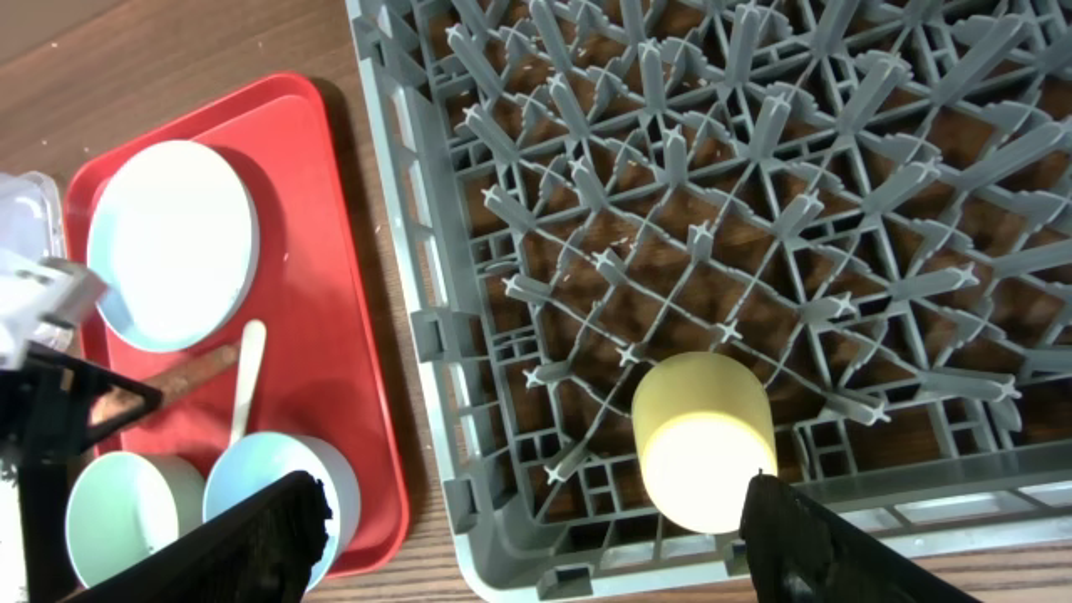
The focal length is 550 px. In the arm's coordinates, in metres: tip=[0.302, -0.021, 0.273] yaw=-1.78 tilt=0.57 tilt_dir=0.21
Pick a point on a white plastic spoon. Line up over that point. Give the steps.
White plastic spoon: at (255, 332)
Spot straight below the gripper: (635, 389)
Gap right in the picture ≈ -0.312 m
Gap up in the picture ≈ 0.037 m
Picture right, in the arm's axes = (cos(yaw), sin(yaw)) = (cos(-1.78), sin(-1.78)) = (-0.208, -0.978)
Picture up, in the arm's axes = (-sin(yaw), cos(yaw)) = (0.978, -0.208)
Move = gap right × picture right + gap up × picture up = -0.312 × (-0.208, -0.978) + 0.037 × (0.978, -0.208) = (0.101, 0.297) m
Goal = tip + move = (0.302, -0.021) + (0.101, 0.297) = (0.403, 0.276) m
Length of the move = √(0.101² + 0.297²) = 0.314 m
Lined up to begin with (within 0.02 m)? 0.314 ≥ 0.02, so no
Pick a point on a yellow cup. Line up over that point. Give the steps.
Yellow cup: at (700, 407)
Spot straight below the gripper: (635, 389)
Gap right in the picture ≈ 0.036 m
Gap up in the picture ≈ 0.002 m
Picture right, in the arm's axes = (cos(yaw), sin(yaw)) = (cos(-1.78), sin(-1.78)) = (-0.208, -0.978)
Picture up, in the arm's axes = (-sin(yaw), cos(yaw)) = (0.978, -0.208)
Move = gap right × picture right + gap up × picture up = 0.036 × (-0.208, -0.978) + 0.002 × (0.978, -0.208) = (-0.006, -0.036) m
Goal = tip + move = (0.302, -0.021) + (-0.006, -0.036) = (0.296, -0.057) m
Length of the move = √((-0.006)² + (-0.036)²) = 0.036 m
Lined up to begin with (within 0.02 m)? 0.036 ≥ 0.02, so no
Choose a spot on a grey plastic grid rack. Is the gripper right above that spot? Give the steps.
Grey plastic grid rack: at (754, 181)
Spot straight below the gripper: (635, 389)
Gap right in the picture ≈ 0.078 m
Gap up in the picture ≈ 0.135 m
Picture right, in the arm's axes = (cos(yaw), sin(yaw)) = (cos(-1.78), sin(-1.78)) = (-0.208, -0.978)
Picture up, in the arm's axes = (-sin(yaw), cos(yaw)) = (0.978, -0.208)
Move = gap right × picture right + gap up × picture up = 0.078 × (-0.208, -0.978) + 0.135 × (0.978, -0.208) = (0.116, -0.104) m
Goal = tip + move = (0.302, -0.021) + (0.116, -0.104) = (0.418, -0.125) m
Length of the move = √(0.116² + (-0.104)²) = 0.156 m
Lined up (within 0.02 m)? 0.156 ≥ 0.02, so no
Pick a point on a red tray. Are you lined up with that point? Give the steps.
Red tray: at (322, 399)
Spot straight below the gripper: (635, 389)
Gap right in the picture ≈ -0.247 m
Gap up in the picture ≈ -0.017 m
Picture right, in the arm's axes = (cos(yaw), sin(yaw)) = (cos(-1.78), sin(-1.78)) = (-0.208, -0.978)
Picture up, in the arm's axes = (-sin(yaw), cos(yaw)) = (0.978, -0.208)
Move = gap right × picture right + gap up × picture up = -0.247 × (-0.208, -0.978) + (-0.017) × (0.978, -0.208) = (0.035, 0.245) m
Goal = tip + move = (0.302, -0.021) + (0.035, 0.245) = (0.337, 0.224) m
Length of the move = √(0.035² + 0.245²) = 0.247 m
Lined up (within 0.02 m)? 0.247 ≥ 0.02, so no
